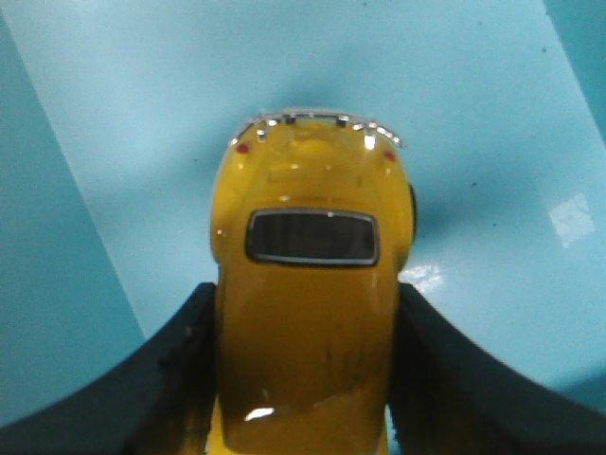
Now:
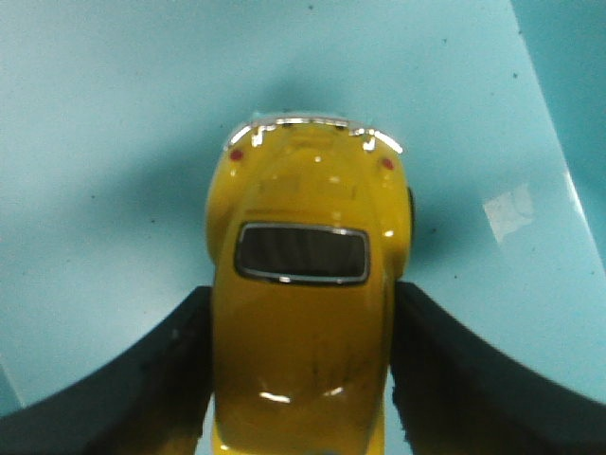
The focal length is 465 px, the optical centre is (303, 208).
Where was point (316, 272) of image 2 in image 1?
moved
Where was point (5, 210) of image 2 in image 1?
[131, 173]
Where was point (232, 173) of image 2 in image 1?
moved
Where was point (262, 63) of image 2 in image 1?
[326, 50]
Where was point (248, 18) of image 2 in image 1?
[314, 14]
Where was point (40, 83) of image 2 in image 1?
[157, 74]
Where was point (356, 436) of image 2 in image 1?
moved
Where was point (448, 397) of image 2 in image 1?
on the gripper
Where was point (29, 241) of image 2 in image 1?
[148, 196]
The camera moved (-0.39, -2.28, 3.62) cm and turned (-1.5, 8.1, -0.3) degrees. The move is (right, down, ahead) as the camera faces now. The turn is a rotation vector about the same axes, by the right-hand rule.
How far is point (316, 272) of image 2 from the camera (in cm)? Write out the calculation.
In image 1: it moved, so can't triangulate
Depth by eye ≈ 8.8 cm
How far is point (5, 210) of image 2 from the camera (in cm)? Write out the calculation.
In image 1: (131, 173)
Lens distortion: small
With the camera's turn undone = (131, 173) rotated by (1.5, -8.1, 0.3) degrees = (51, 157)
Shift in y = 157 - 210 = -53 px
Pixels from centre = 157 - 208 = -51 px
Depth = (focal length * move down - pixels from centre * move ahead) / shift = (465 * (-2.28) - (-51) * 3.62) / (-53) = (-1060.2 - (-184.62)) / (-53) = -875.58 / (-53) = 16.5 cm
